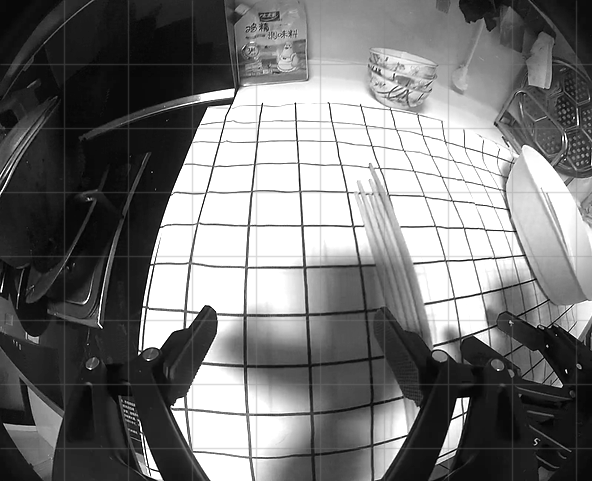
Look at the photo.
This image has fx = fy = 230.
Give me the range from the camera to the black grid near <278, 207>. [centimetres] roughly 21.1 cm
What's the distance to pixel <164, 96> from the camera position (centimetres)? roughly 29.0 cm
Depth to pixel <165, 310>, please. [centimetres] roughly 15.6 cm
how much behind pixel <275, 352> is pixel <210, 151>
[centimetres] roughly 8.0 cm
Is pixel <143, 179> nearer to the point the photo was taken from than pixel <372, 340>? no
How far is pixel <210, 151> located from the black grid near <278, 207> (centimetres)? roughly 11.5 cm
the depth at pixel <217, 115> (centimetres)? roughly 25.9 cm
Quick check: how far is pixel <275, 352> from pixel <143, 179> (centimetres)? roughly 25.5 cm
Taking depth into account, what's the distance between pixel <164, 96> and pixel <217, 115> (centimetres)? roughly 16.4 cm
